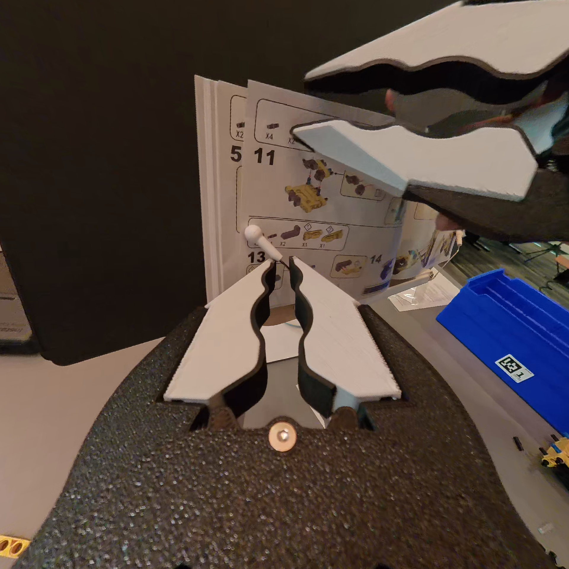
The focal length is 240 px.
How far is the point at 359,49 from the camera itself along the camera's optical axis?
0.105 metres

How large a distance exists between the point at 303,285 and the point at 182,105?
0.319 ft

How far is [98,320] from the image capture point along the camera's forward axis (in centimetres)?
11.6

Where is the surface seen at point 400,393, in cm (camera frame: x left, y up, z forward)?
(-3.2, -3.0, 6.5)

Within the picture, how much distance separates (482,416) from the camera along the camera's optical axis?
0.348 meters

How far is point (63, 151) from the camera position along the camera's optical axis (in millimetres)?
90

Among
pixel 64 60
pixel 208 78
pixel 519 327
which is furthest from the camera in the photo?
pixel 519 327

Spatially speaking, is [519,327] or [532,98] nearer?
[532,98]

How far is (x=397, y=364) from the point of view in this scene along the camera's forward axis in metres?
0.073

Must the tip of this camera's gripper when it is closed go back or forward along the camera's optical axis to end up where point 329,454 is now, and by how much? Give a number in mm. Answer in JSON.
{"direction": "back", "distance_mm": 104}

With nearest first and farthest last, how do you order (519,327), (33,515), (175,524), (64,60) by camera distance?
(175,524) < (64,60) < (33,515) < (519,327)

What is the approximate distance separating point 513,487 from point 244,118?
1.535ft

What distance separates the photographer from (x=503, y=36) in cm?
8.9

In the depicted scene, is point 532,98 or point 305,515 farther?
point 532,98

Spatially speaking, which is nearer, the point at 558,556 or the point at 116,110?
the point at 116,110

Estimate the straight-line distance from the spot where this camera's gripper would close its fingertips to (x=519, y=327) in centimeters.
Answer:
44.5

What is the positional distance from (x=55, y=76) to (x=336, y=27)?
13.5 centimetres

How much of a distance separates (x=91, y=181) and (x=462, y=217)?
153 mm

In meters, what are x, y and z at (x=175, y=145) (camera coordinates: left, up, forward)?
(0.051, 0.064, 0.111)

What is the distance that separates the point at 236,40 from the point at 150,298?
0.428 ft

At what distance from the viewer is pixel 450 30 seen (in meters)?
0.094

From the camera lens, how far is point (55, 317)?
0.105 metres

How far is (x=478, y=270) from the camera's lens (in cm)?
287.5

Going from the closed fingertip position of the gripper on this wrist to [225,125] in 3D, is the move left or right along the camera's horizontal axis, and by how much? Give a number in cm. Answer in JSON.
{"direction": "left", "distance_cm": 2.9}

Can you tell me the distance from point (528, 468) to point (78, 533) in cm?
48.5

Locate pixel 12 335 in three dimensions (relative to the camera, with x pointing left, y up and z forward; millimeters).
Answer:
(247, -46, 216)

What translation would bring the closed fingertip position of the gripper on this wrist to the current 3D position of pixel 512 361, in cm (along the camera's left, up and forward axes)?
(-38.1, -14.3, 24.6)
